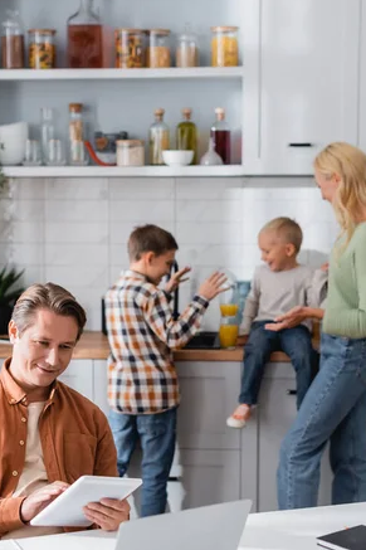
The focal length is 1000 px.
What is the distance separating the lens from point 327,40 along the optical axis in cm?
403

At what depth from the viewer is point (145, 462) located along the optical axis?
382 cm

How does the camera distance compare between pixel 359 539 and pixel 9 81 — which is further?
pixel 9 81

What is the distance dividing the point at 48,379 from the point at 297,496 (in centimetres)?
172

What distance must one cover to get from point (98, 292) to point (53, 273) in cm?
22

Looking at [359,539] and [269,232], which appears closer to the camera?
[359,539]

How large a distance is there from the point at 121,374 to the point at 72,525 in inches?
68.5

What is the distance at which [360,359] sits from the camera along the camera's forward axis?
11.6 ft

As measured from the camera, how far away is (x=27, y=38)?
4.38 m

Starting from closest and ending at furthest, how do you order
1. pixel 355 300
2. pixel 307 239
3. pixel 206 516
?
pixel 206 516 < pixel 355 300 < pixel 307 239

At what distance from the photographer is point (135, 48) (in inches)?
166

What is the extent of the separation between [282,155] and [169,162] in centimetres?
47

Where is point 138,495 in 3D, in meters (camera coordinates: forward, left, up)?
(3.99, 0.18, -0.89)

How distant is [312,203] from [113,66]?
3.46ft

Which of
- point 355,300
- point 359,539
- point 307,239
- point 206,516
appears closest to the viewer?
point 206,516

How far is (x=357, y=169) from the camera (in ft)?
11.5

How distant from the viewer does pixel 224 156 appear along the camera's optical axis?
4298 millimetres

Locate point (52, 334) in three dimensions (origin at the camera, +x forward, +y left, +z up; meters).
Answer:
(2.21, 0.29, -0.13)

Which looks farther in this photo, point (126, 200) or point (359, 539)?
point (126, 200)

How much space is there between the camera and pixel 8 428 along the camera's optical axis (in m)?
2.21

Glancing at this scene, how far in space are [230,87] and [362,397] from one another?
1527 millimetres

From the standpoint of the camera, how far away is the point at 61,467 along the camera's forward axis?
224 centimetres

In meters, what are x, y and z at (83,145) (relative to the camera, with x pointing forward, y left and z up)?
(4.32, 0.43, 0.56)
